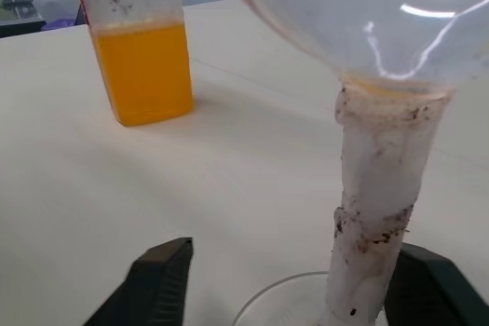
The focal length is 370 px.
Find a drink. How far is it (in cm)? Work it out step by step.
Pixel: (142, 56)
Opposite edges: (136, 22), (151, 121)
Size in the image = sqrt((151 - 136)^2 + (121 - 22)^2) = 100 px
Physical size: about 6.2 cm
Distance = focal length * physical size / size in the image = 370 * 6.2 / 100 = 22.9 cm
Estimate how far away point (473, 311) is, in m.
0.065
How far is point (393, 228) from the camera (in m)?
0.067
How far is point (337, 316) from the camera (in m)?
0.086
